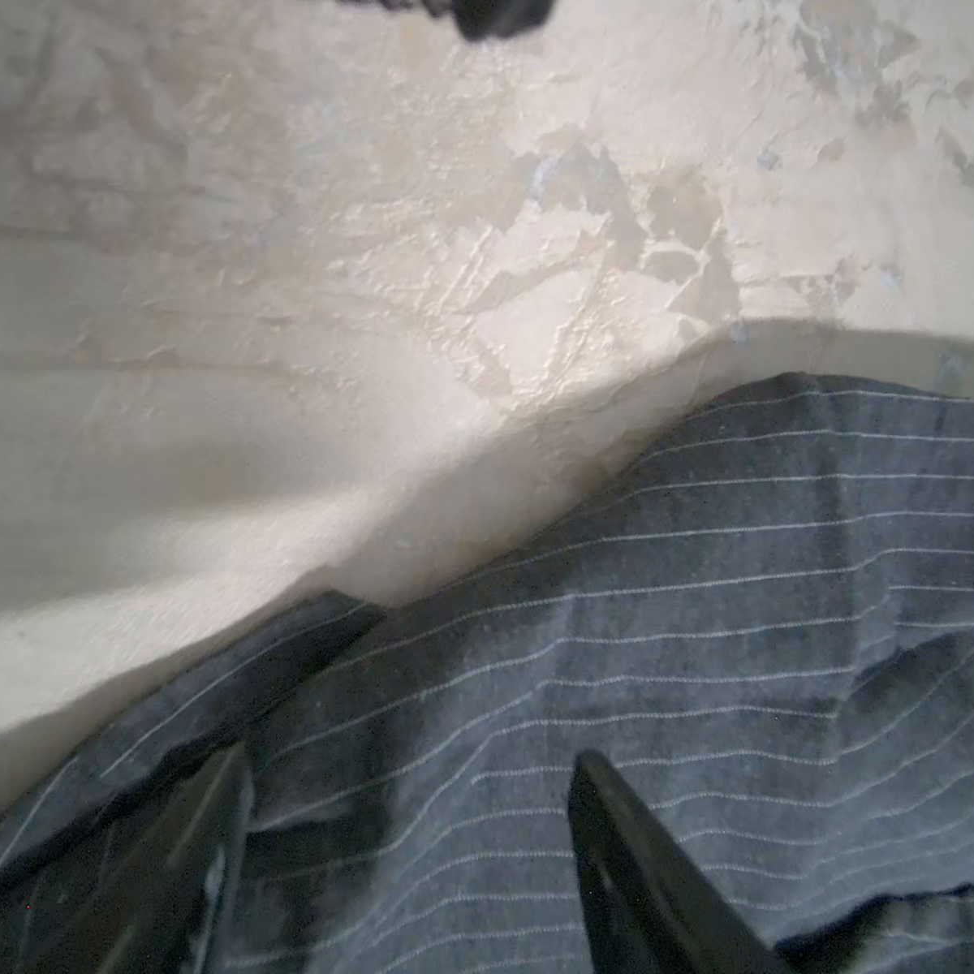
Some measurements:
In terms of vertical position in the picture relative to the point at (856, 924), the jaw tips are further up.
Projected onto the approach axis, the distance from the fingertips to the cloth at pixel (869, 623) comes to 6.5 centimetres.
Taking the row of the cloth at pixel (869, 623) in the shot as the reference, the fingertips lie below it.
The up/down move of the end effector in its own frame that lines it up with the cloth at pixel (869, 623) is 2.5 centimetres down.
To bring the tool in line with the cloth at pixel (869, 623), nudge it right.
